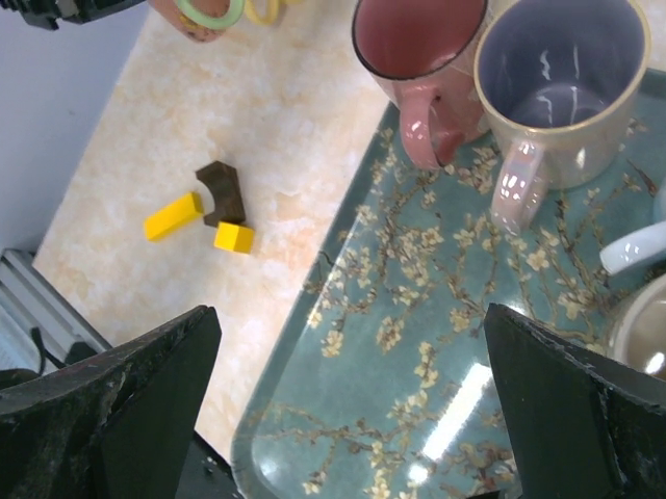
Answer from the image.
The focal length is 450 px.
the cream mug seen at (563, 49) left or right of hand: Right.
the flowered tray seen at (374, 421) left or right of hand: Right.
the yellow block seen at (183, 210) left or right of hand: Left.
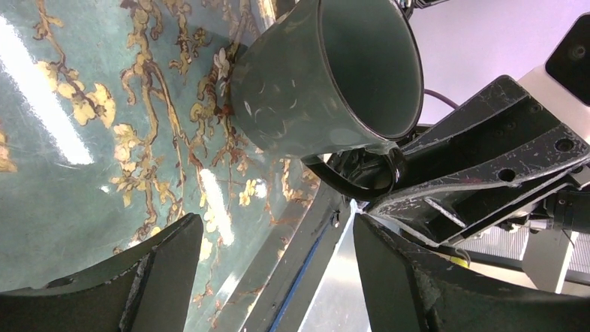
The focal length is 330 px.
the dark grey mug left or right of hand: Right.
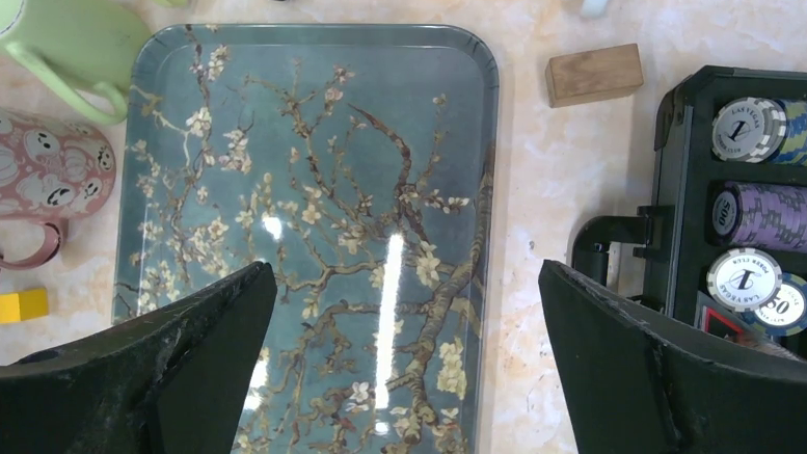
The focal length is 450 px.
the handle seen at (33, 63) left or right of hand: Left.
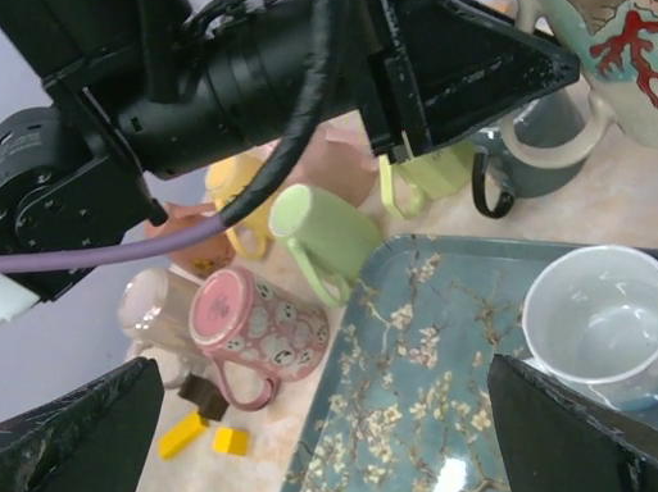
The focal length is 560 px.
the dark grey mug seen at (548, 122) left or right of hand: Right.
